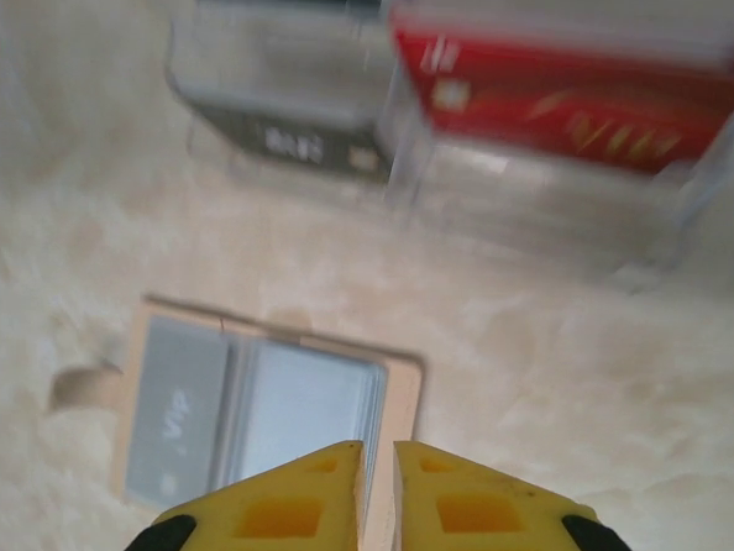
Question: distance pixel [372, 413] and pixel [703, 119]
Report lengths in centimeters. Just the number.
Answer: 15.1

Question: Measure the straight-line distance from pixel [219, 173] to pixel [655, 319]. Report lengths in centimeters. Just the number.
Answer: 20.6

Question: Depth to pixel [703, 119], please. Report lengths in centimeters. Just the number.
Answer: 11.8

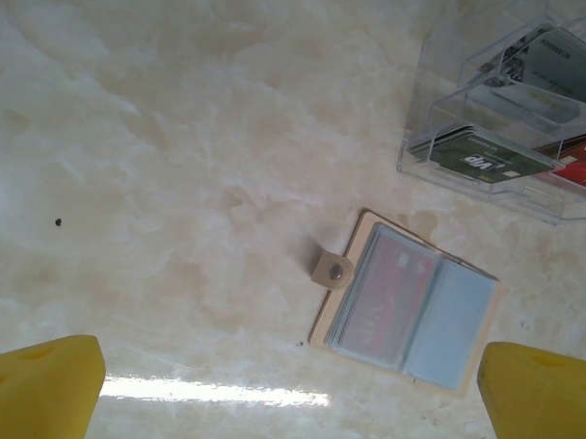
Question: distance pixel [460, 132] and pixel [382, 409]
Report lengths in centimeters. Just the number.
Answer: 21.4

Question: Measure the straight-line distance from pixel [447, 183] to pixel [5, 284]. Report lengths in centimeters. Just the number.
Answer: 30.3

Question: Depth to pixel [5, 284], please. Report lengths in centimeters. Just the number.
Answer: 19.4

